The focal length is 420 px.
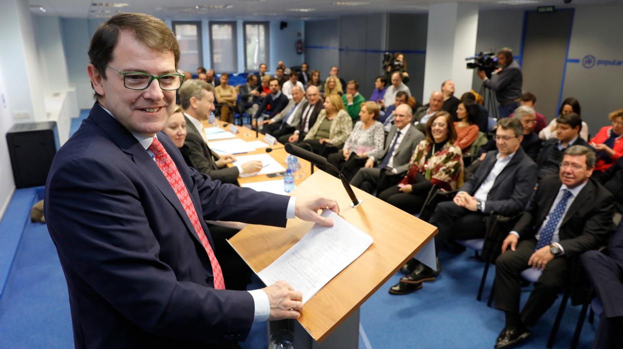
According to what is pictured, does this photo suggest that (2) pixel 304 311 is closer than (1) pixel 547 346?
Yes

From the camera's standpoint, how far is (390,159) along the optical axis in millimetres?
4715

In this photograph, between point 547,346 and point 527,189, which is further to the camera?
point 527,189

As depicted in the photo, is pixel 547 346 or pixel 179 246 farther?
pixel 547 346

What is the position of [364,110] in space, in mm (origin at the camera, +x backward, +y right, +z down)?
(-5004, 623, -757)

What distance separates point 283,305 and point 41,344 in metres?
2.44

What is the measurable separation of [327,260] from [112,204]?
2.11 feet

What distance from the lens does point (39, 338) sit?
9.13ft

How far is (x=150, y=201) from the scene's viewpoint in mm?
1055

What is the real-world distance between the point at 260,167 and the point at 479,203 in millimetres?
1755

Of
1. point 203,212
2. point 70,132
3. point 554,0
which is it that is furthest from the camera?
point 70,132

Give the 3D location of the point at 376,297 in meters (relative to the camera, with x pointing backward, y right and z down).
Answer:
(-3.24, 0.50, 0.95)

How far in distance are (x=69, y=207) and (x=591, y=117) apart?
9.83 metres

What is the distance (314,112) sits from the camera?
251 inches

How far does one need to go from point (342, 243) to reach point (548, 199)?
89.7 inches

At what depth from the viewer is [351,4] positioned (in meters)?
8.45

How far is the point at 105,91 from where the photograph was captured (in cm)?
106

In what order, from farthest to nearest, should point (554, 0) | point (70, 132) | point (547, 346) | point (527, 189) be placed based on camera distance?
point (70, 132) → point (554, 0) → point (527, 189) → point (547, 346)

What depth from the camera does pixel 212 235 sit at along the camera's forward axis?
2.96 m

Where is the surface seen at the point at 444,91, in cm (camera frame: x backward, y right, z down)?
(-672, 211, -132)

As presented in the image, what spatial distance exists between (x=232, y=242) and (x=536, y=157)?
14.0ft

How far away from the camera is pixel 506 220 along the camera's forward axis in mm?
3062

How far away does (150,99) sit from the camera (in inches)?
41.8
